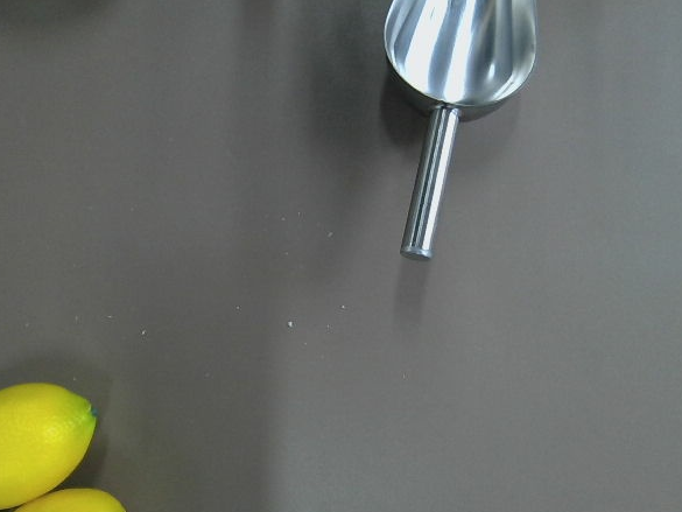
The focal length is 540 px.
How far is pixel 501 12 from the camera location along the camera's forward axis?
1.169 feet

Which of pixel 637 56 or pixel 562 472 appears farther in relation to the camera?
pixel 637 56

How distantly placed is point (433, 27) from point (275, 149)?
0.131m

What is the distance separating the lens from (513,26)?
35.0 cm

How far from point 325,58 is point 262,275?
0.516 ft

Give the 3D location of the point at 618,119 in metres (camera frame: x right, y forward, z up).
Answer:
(0.194, 0.376, 0.096)

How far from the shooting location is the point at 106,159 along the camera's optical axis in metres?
0.369

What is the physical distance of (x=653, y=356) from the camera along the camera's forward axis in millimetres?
363

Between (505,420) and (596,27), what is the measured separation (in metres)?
0.283

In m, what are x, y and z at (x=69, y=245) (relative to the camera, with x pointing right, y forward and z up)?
(-0.183, 0.364, 0.007)

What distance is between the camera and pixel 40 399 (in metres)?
0.316

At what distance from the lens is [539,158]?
1.225 ft

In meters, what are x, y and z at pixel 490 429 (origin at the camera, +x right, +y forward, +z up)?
(0.099, 0.358, -0.116)

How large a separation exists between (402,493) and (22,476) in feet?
0.745

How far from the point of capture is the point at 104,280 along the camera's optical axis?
36.2cm

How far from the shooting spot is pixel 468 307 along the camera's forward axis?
1.196 feet

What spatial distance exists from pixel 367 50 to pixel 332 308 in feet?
0.596

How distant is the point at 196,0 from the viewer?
37.9 centimetres

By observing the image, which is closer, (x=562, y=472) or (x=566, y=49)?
(x=562, y=472)

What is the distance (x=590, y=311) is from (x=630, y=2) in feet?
0.732
